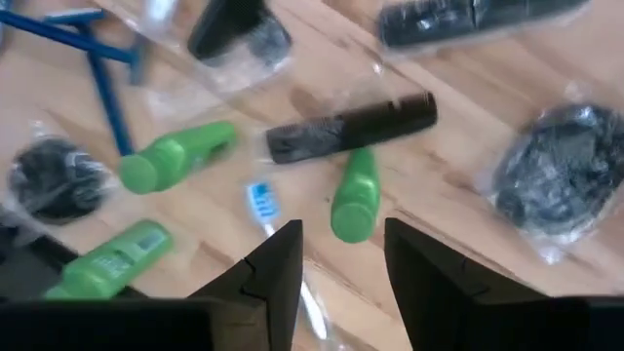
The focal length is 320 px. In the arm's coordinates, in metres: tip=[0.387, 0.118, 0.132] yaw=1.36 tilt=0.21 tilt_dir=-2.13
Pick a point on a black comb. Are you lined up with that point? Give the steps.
Black comb: at (375, 123)
Spot straight below the gripper: (361, 173)
Offset right in the image ≈ 0.006 m
Offset up in the image ≈ 0.019 m
Image right, in the arm's axes = (cos(yaw), sin(yaw)) = (cos(1.36), sin(1.36)) = (0.209, 0.978)
Image up, in the arm's axes = (-sin(yaw), cos(yaw)) = (-0.978, 0.209)
Move = offset right * image right + offset up * image up = 0.006 * (0.209, 0.978) + 0.019 * (-0.978, 0.209) = (-0.017, 0.010) m
Target = tip + move = (0.387, 0.118) + (-0.017, 0.010) = (0.370, 0.128) m
Length of the move = sqrt((-0.017)^2 + 0.010^2) = 0.01972 m
Lined up (within 0.02 m)? 0.01972 < 0.02, so yes
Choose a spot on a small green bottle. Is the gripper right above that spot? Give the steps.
Small green bottle: at (100, 272)
Spot straight below the gripper: (361, 173)
Offset right in the image ≈ -0.179 m
Offset up in the image ≈ -0.080 m
Image right, in the arm's axes = (cos(yaw), sin(yaw)) = (cos(1.36), sin(1.36)) = (0.209, 0.978)
Image up, in the arm's axes = (-sin(yaw), cos(yaw)) = (-0.978, 0.209)
Move = offset right * image right + offset up * image up = -0.179 * (0.209, 0.978) + (-0.080) * (-0.978, 0.209) = (0.041, -0.192) m
Target = tip + move = (0.387, 0.118) + (0.041, -0.192) = (0.428, -0.074) m
Length of the move = sqrt(0.041^2 + (-0.192)^2) = 0.196 m
Lined up (within 0.02 m)? 0.196 >= 0.02, so no
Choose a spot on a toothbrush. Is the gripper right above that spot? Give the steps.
Toothbrush: at (260, 199)
Spot straight below the gripper: (361, 173)
Offset right in the image ≈ -0.083 m
Offset up in the image ≈ -0.043 m
Image right, in the arm's axes = (cos(yaw), sin(yaw)) = (cos(1.36), sin(1.36)) = (0.209, 0.978)
Image up, in the arm's axes = (-sin(yaw), cos(yaw)) = (-0.978, 0.209)
Move = offset right * image right + offset up * image up = -0.083 * (0.209, 0.978) + (-0.043) * (-0.978, 0.209) = (0.025, -0.090) m
Target = tip + move = (0.387, 0.118) + (0.025, -0.090) = (0.412, 0.028) m
Length of the move = sqrt(0.025^2 + (-0.090)^2) = 0.093 m
Lined up (within 0.02 m)? 0.093 >= 0.02, so no
